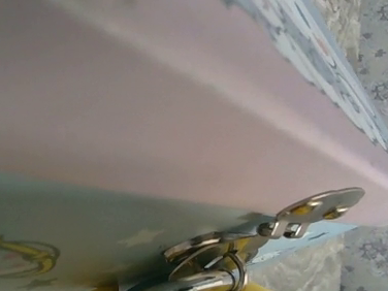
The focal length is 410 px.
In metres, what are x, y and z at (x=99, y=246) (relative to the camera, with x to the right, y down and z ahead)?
(-0.016, 0.017, 0.067)

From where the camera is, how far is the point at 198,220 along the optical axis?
70mm

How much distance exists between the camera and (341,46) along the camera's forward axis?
0.484m

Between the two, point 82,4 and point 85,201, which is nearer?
point 82,4

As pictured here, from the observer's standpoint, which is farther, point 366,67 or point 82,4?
point 366,67

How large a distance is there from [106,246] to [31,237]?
0.046ft

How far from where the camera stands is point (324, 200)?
82mm

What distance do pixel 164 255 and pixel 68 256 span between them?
0.061 ft

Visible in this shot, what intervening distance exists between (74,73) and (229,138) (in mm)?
23

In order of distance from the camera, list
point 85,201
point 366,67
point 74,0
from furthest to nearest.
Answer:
point 366,67 > point 85,201 > point 74,0

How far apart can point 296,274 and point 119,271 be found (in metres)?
0.363

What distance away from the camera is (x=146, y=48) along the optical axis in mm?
39

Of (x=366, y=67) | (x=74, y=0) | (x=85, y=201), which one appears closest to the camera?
(x=74, y=0)

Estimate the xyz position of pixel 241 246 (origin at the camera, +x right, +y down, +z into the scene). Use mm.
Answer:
(9, 20, 79)

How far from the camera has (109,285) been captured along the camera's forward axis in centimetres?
8.5

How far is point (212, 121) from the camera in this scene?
0.050 metres

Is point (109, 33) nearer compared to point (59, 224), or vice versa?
point (109, 33)

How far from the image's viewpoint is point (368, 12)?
0.588 m

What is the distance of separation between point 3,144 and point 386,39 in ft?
2.029

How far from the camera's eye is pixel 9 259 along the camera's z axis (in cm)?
6.1

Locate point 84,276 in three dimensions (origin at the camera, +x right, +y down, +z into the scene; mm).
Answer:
(-21, 26, 77)

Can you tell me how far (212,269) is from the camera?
0.074 meters

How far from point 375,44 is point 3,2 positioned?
62.2 cm
